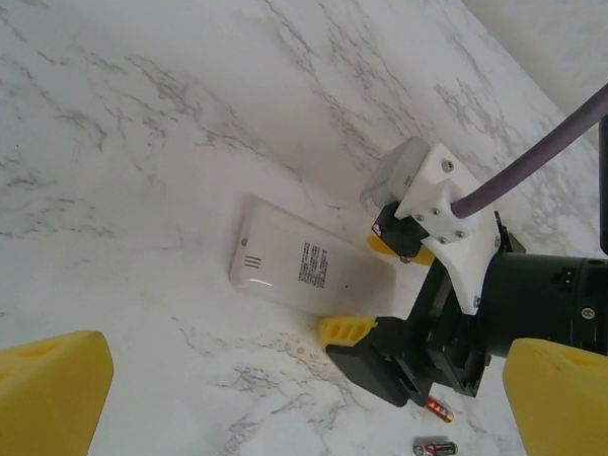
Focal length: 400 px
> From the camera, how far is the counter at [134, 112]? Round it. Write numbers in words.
Twenty-two centimetres
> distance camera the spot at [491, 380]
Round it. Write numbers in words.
Thirty-seven centimetres
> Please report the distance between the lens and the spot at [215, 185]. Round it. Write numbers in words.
Twenty-four centimetres
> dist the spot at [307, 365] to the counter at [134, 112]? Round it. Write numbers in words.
Nineteen centimetres
